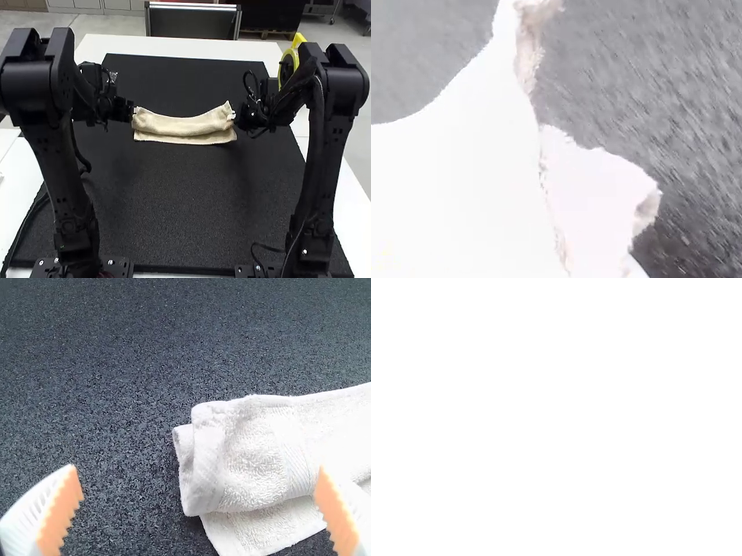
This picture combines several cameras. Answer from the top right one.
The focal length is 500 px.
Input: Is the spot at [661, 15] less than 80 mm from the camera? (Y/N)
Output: N
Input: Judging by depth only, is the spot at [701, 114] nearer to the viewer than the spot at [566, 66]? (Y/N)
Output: Y
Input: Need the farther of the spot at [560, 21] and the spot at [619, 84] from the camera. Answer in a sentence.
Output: The spot at [560, 21] is more distant.
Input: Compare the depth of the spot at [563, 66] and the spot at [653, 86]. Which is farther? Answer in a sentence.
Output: The spot at [563, 66] lies farther out.
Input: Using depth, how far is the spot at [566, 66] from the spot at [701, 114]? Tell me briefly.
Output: roughly 67 mm
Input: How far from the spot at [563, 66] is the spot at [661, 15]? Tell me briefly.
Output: ~47 mm
